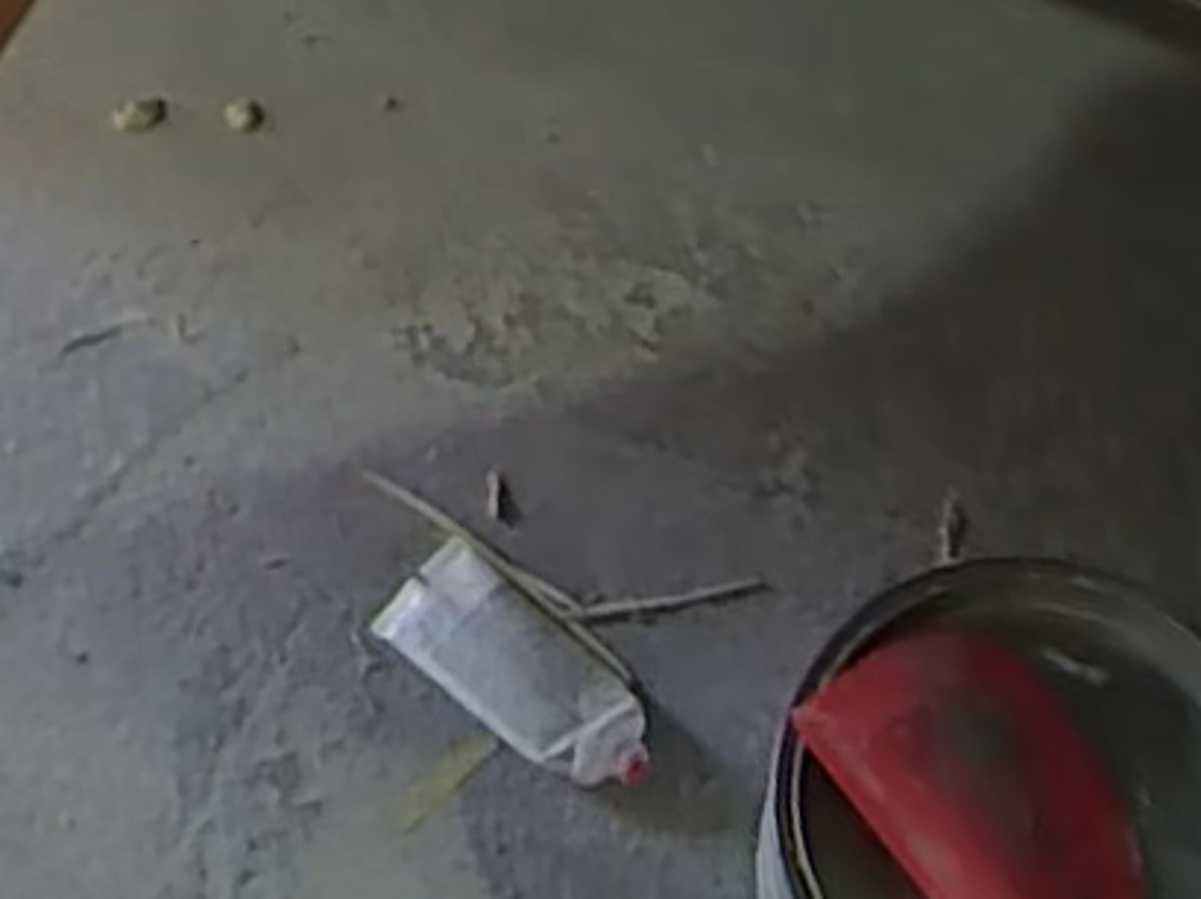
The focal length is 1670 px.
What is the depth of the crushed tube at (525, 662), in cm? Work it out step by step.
Edges: (407, 578), (642, 766)
Actual span ≈ 10.8 cm
Apparent span = √((642 − 407)² + (766 − 578)²) = 301 px
Depth = focal length × actual span ÷ apparent span = 1670 × 10.8 ÷ 301 = 59.9 cm
